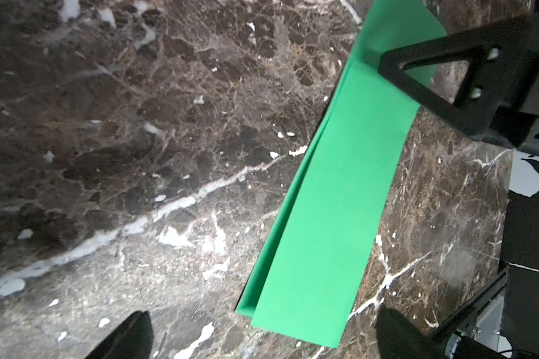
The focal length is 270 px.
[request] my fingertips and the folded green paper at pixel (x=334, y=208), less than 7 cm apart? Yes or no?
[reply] no
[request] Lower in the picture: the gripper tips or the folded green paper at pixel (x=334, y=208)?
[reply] the gripper tips
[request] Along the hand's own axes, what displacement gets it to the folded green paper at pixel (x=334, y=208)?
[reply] 6.2 cm to the right, then 3.6 cm down, then 11.9 cm forward
